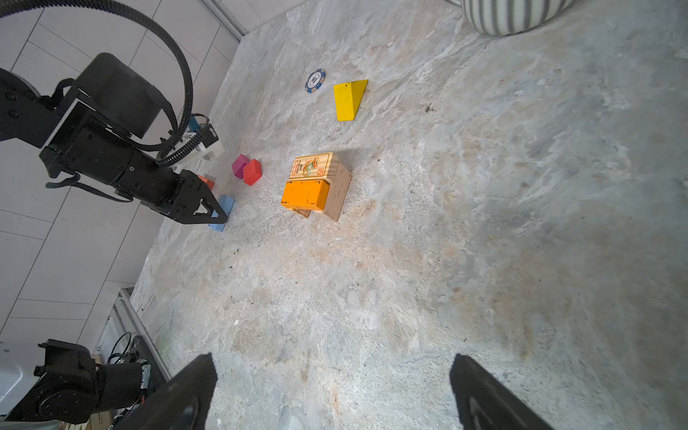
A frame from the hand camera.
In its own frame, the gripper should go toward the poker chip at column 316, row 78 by two centimetres to the left and twelve centimetres up.
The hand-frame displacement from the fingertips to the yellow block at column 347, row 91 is three centimetres to the right, ten centimetres up and twenty-nine centimetres forward.
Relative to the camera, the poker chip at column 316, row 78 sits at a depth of forty centimetres.
